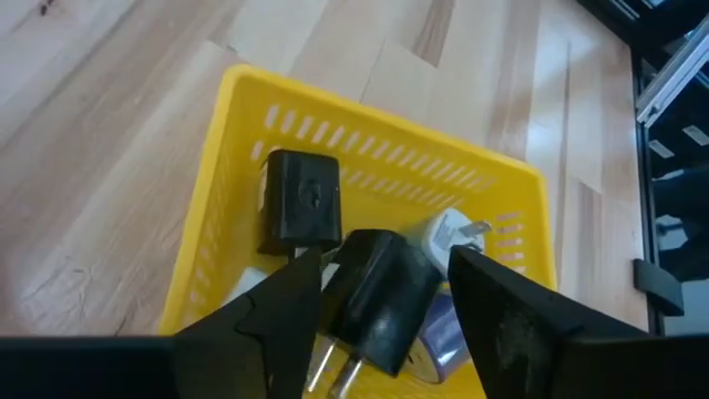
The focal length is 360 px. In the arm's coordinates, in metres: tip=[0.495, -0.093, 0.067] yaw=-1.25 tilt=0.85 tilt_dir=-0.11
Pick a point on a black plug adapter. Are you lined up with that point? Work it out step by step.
Black plug adapter: pixel (380, 298)
Where the gripper would land if lowered vertically: (357, 279)
Error right in the image ≈ 0.009 m
Error up in the image ≈ -0.006 m
Image right, in the arm's axes = (cos(yaw), sin(yaw)) = (cos(-1.25), sin(-1.25)) = (0.315, -0.949)
Image up, in the arm's axes = (-sin(yaw), cos(yaw)) = (0.949, 0.315)
Move = error right · image right + error up · image up = 0.009 · (0.315, -0.949) + (-0.006) · (0.949, 0.315) = (-0.003, -0.010) m
New position = tip + move = (0.495, -0.093) + (-0.003, -0.010) = (0.492, -0.103) m
Distance to move = √((-0.003)² + (-0.010)²) = 0.010 m
Lined up (within 0.02 m)? 0.010 < 0.02, so yes
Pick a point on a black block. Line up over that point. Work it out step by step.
Black block: pixel (304, 200)
Where the gripper would land if lowered vertically: (357, 279)
Error right in the image ≈ -0.017 m
Error up in the image ≈ 0.034 m
Image right, in the arm's axes = (cos(yaw), sin(yaw)) = (cos(-1.25), sin(-1.25)) = (0.315, -0.949)
Image up, in the arm's axes = (-sin(yaw), cos(yaw)) = (0.949, 0.315)
Move = error right · image right + error up · image up = -0.017 · (0.315, -0.949) + 0.034 · (0.949, 0.315) = (0.027, 0.027) m
New position = tip + move = (0.495, -0.093) + (0.027, 0.027) = (0.522, -0.066) m
Distance to move = √(0.027² + 0.027²) = 0.038 m
Lined up before the move (within 0.02 m)? 0.038 ≥ 0.02, so no
